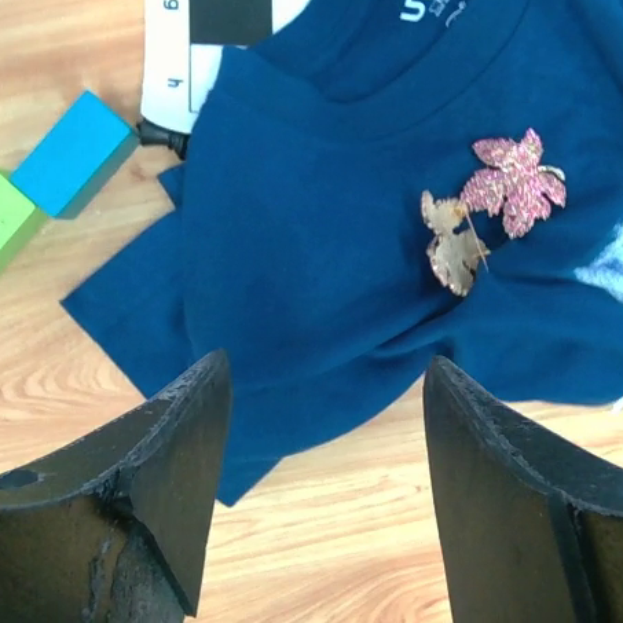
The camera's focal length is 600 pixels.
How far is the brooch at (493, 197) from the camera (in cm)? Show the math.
True size ≈ 6.2 cm
Edge pixels: (429, 256), (542, 154)
Size in pixels = √((542 - 429)² + (256 - 154)²) = 152 px
Depth = focal length × true size / size in pixels = 600 × 6.2 / 152 = 24.5 cm
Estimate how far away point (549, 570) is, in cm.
6.6
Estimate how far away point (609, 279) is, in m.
0.227
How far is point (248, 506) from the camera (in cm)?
29.2
